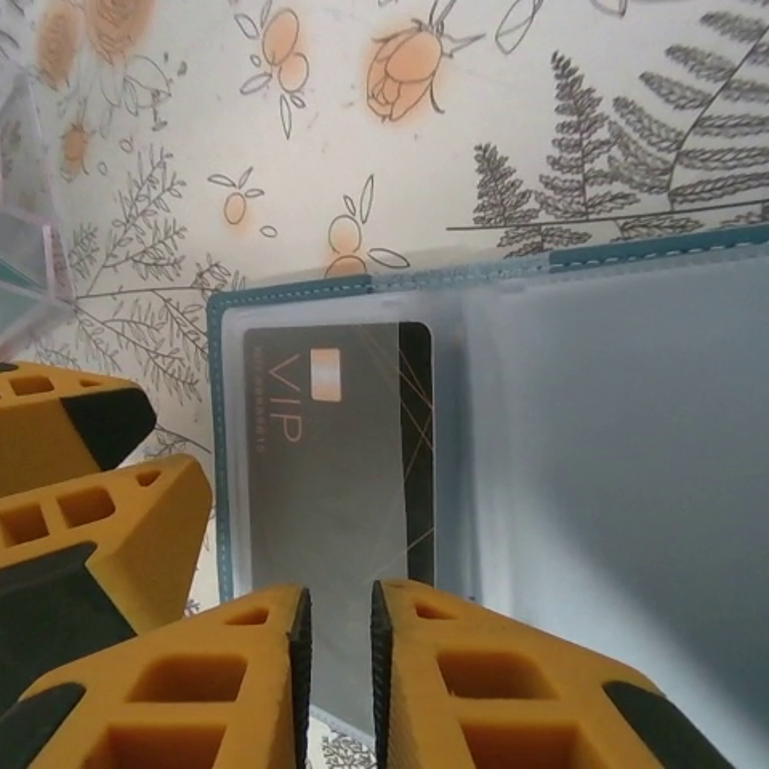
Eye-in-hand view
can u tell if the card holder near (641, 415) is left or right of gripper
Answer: right
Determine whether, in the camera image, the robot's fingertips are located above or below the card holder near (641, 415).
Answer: below
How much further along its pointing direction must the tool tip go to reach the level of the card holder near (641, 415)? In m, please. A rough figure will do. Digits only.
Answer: 0.02
